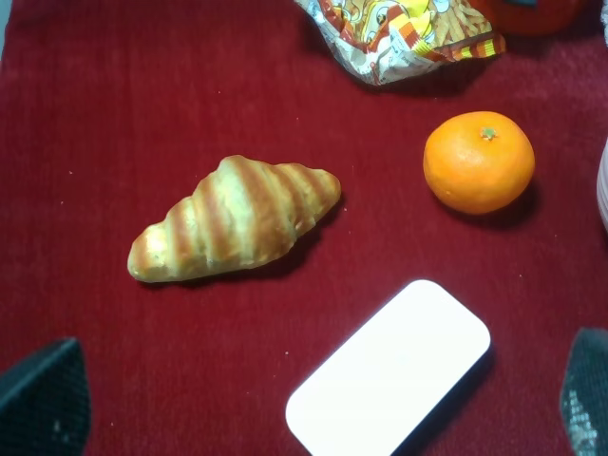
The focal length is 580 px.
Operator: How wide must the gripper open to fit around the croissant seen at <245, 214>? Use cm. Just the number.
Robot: 7.1
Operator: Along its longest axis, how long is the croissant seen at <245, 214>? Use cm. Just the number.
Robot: 11.9
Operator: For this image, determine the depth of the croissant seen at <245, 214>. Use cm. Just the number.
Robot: 37.1
